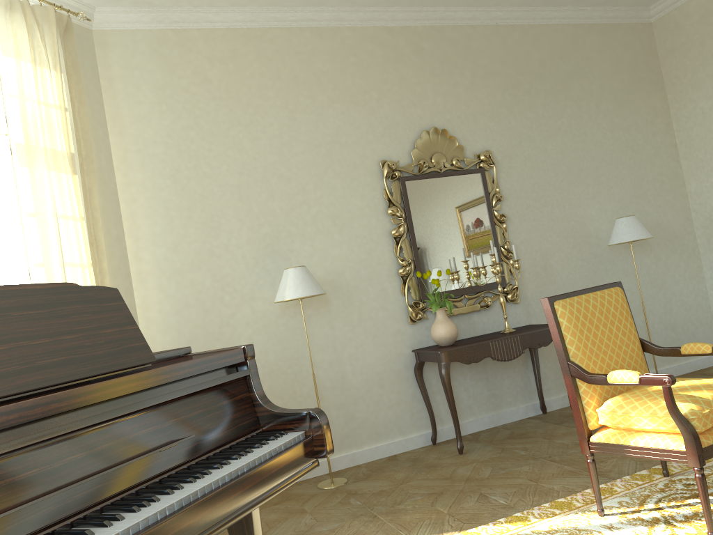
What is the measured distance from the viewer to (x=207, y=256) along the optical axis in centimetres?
455

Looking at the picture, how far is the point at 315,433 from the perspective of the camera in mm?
2028

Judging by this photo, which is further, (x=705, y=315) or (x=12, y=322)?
(x=705, y=315)

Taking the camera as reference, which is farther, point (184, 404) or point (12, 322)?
point (184, 404)

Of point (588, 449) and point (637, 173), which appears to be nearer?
point (588, 449)

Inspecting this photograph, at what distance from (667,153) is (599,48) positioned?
4.09 ft

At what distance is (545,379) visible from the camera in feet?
17.7

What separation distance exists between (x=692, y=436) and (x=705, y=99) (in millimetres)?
4452

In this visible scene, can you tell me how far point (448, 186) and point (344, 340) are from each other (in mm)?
1584

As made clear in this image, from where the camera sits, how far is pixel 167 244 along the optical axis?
176 inches

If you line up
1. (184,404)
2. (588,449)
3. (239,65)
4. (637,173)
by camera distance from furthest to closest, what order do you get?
1. (637,173)
2. (239,65)
3. (588,449)
4. (184,404)

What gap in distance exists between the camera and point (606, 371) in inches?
122

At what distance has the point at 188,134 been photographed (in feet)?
15.1

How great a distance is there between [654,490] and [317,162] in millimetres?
3217

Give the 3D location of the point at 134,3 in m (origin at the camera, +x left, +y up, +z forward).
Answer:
(1.59, 1.88, 4.41)

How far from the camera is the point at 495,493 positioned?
11.7ft

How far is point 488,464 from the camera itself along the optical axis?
4.16 metres

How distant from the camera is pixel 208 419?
191 centimetres

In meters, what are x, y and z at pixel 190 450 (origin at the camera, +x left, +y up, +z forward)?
(0.48, -0.53, 1.80)

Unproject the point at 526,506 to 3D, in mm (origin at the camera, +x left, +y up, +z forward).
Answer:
(-905, -1277, 3297)

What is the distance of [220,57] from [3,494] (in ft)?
13.3

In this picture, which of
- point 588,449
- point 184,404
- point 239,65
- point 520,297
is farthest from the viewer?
point 520,297

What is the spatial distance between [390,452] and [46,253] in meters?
2.86
